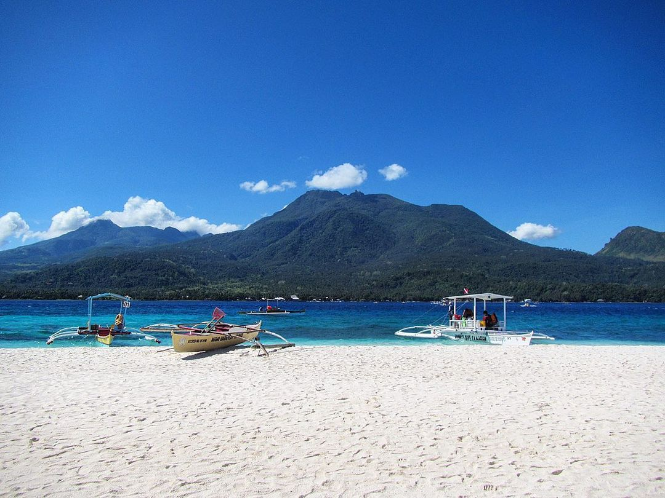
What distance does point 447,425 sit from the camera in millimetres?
7027

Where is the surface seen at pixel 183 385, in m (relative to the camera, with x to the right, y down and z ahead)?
(-3.56, 3.25, 10.30)

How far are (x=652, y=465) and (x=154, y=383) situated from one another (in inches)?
386

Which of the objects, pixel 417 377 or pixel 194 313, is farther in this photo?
pixel 194 313

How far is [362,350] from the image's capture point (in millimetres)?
17156

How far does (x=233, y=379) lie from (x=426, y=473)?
22.7 ft

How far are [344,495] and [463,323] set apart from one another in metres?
22.8

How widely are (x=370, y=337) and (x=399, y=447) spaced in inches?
840

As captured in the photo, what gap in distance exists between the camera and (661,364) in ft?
45.3

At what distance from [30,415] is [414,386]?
299 inches

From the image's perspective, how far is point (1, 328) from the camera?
103ft

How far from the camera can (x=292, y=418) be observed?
7.39 meters

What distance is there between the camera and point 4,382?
10.6 m

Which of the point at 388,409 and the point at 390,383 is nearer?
the point at 388,409

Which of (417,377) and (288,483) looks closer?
(288,483)

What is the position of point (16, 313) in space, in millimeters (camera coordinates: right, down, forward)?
(-37467, 7698, 51188)

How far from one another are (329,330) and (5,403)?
2446 cm

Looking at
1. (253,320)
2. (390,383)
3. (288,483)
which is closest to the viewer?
(288,483)

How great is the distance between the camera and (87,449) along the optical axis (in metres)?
5.98

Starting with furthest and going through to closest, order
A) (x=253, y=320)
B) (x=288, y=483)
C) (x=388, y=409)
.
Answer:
(x=253, y=320)
(x=388, y=409)
(x=288, y=483)

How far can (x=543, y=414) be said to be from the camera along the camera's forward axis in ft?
25.3

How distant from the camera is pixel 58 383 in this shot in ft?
34.2

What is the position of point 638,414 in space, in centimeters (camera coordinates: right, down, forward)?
(548, 296, 774)
